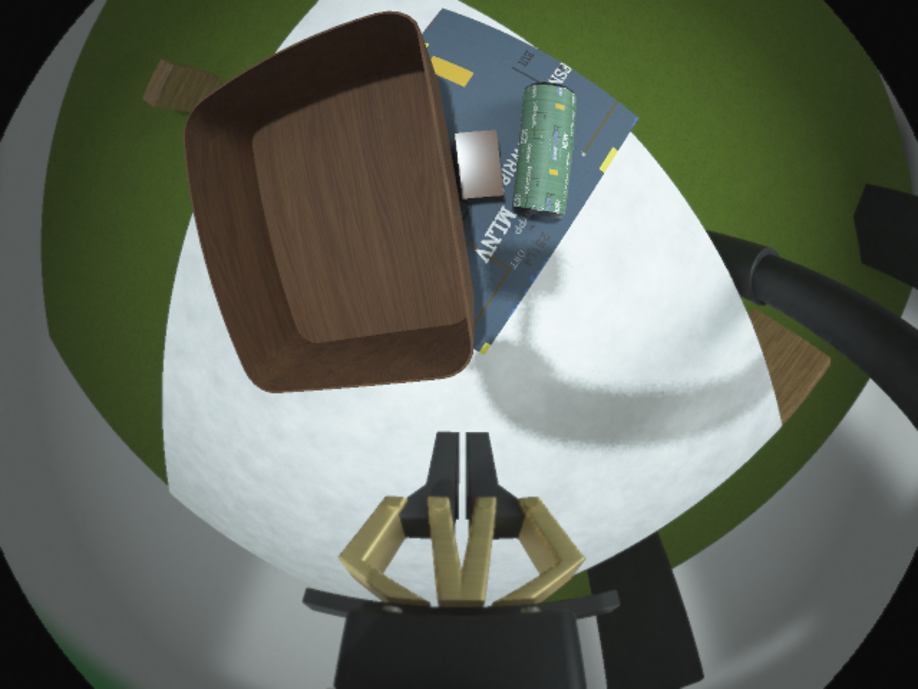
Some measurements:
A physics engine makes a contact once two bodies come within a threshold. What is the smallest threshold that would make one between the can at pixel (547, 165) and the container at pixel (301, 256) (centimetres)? 5.2
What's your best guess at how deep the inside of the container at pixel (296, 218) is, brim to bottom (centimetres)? 11.6
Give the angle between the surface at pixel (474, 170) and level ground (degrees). 0
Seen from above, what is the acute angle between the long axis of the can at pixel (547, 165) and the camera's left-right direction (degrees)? 85
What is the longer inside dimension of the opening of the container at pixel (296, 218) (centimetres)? 30.5
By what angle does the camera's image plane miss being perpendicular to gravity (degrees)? 26
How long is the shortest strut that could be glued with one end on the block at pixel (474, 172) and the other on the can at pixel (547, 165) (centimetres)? 1.1
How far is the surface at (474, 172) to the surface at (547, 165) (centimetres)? 6.8
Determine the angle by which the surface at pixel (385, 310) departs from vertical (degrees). 90
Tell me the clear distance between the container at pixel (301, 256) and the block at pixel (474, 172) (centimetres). 0.5
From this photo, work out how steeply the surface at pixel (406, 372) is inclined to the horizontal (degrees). 90
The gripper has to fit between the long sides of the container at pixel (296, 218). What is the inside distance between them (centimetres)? 23.5
